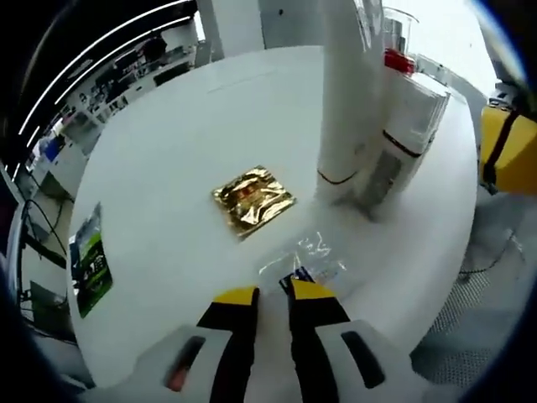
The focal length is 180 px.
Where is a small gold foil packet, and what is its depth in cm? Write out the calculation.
Pixel: (254, 197)
Endpoints: (226, 216), (277, 182)
Size in the image = √((277 − 226)² + (216 − 182)²) = 61 px
Real size ≈ 5.9 cm
Depth = focal length × real size / size in the image = 180 × 5.9 / 61 = 17.4 cm
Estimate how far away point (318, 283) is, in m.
0.121
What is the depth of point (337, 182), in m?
0.130
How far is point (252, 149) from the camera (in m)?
0.212
